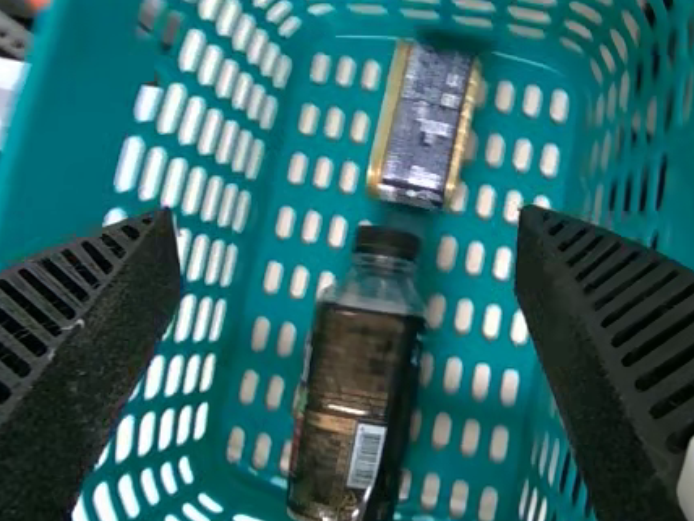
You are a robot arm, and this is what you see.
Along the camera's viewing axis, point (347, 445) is 34cm out.
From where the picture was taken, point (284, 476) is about 41cm away.
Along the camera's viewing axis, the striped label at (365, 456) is 34cm out.
